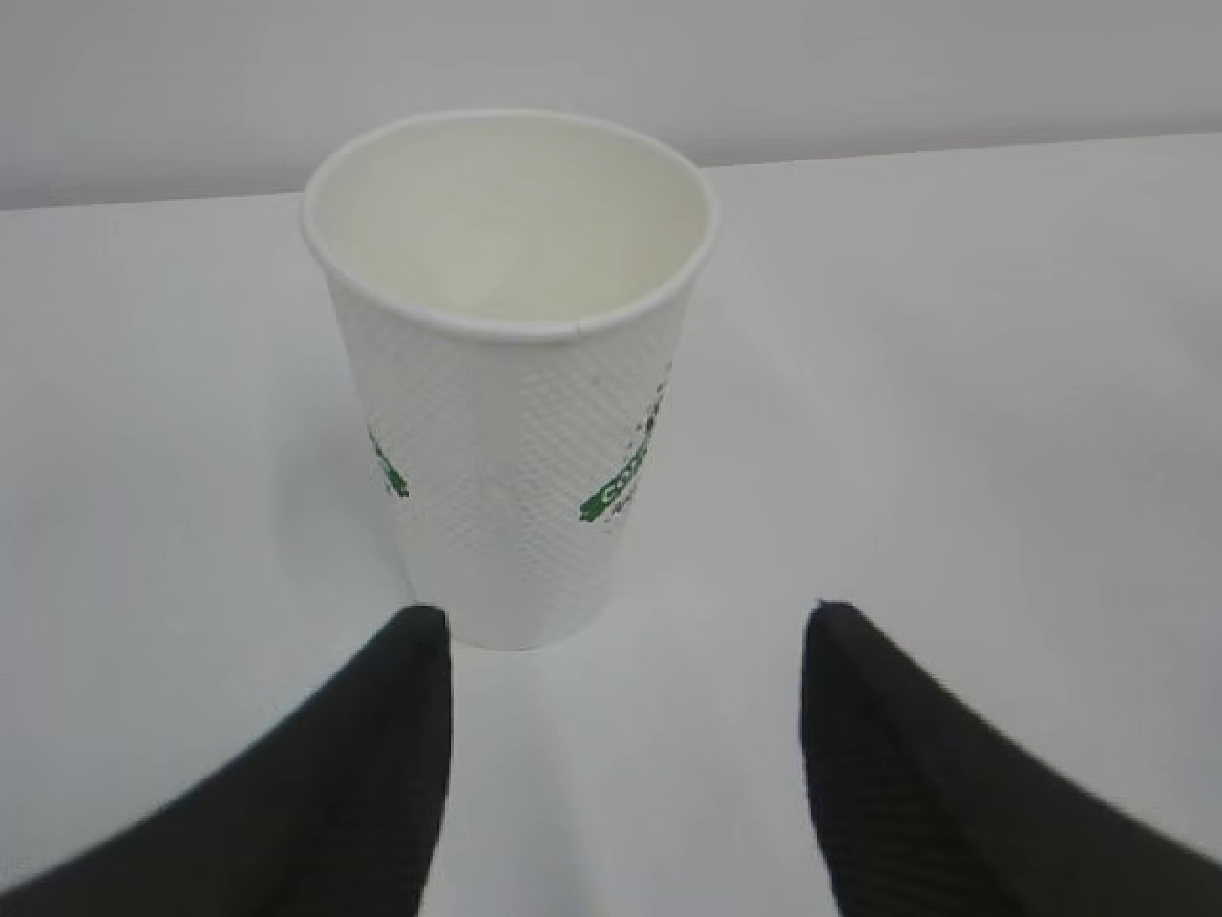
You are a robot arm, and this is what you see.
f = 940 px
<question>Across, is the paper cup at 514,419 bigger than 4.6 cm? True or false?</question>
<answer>true</answer>
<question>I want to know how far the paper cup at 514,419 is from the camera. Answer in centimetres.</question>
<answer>Roughly 17.7 cm from the viewpoint.</answer>
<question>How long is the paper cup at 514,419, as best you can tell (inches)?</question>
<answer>Roughly 4.6 in.</answer>
